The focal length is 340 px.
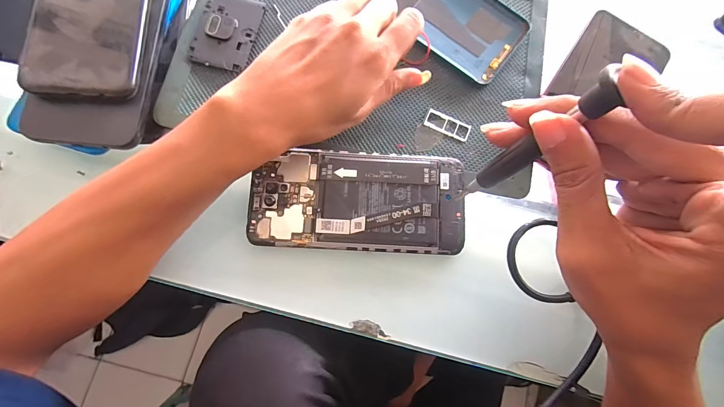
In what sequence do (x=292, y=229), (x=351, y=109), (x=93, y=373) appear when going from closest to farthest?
(x=351, y=109) → (x=292, y=229) → (x=93, y=373)

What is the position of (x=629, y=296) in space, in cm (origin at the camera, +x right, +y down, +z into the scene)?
(10.9, 3.8, 13.6)

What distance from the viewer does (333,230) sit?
244 millimetres

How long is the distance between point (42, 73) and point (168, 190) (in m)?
0.129

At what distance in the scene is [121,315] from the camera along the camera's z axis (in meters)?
1.198

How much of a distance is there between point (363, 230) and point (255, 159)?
90mm

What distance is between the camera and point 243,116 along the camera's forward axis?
0.197m

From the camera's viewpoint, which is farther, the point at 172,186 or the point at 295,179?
the point at 295,179

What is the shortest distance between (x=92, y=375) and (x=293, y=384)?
1347 millimetres

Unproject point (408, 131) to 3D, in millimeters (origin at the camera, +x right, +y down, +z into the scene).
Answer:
(37, -58, 270)

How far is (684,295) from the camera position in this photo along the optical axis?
12.2cm

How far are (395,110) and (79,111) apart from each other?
0.729 ft

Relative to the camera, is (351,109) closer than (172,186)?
No

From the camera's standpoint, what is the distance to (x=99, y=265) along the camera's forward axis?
7.76 inches

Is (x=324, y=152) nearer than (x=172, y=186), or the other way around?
(x=172, y=186)

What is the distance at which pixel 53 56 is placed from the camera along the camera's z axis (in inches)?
8.91

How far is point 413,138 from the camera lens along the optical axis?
0.269 metres

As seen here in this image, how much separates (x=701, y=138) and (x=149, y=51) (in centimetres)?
30.7

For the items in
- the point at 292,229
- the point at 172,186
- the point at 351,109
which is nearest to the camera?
the point at 172,186

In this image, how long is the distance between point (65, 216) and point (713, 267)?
0.299 meters

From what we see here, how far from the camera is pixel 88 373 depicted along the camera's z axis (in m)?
1.131

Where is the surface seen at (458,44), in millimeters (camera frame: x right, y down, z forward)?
(82, -136, 286)

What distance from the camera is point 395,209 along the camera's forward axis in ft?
0.811
